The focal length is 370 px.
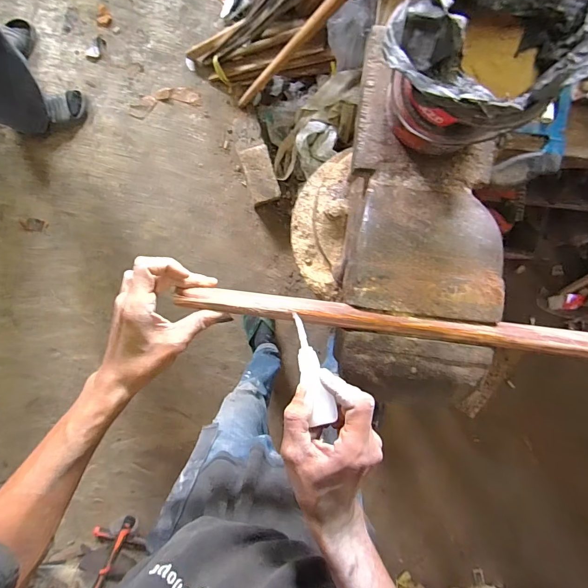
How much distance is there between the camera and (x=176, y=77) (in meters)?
1.21

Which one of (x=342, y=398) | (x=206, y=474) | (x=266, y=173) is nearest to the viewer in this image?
(x=342, y=398)

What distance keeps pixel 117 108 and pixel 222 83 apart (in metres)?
0.37

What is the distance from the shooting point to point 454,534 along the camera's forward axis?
5.176 ft

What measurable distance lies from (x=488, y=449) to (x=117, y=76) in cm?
198.4

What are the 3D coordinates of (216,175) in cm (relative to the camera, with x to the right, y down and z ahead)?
(-26.8, -41.2, 124.4)

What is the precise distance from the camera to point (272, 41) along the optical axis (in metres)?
1.10

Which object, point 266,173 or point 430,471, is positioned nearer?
point 266,173

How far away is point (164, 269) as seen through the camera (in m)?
0.32

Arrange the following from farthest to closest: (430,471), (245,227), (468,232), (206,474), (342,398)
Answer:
1. (430,471)
2. (245,227)
3. (206,474)
4. (468,232)
5. (342,398)

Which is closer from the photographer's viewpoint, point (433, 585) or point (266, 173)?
point (266, 173)

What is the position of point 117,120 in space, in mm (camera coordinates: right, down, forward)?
(-604, -595, 1212)

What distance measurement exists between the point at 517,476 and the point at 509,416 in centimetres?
28.8

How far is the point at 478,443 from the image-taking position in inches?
58.18

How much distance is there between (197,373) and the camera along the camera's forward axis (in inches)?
52.49

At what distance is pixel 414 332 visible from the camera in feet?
1.18

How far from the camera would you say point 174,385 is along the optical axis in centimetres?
131.9

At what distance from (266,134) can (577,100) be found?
2.754 feet

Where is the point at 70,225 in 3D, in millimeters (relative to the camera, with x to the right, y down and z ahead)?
(-787, -244, 1246)

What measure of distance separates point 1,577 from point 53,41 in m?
1.53

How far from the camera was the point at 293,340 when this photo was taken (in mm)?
1339

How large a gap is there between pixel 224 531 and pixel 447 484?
146.3 centimetres

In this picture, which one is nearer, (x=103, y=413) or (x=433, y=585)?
(x=103, y=413)
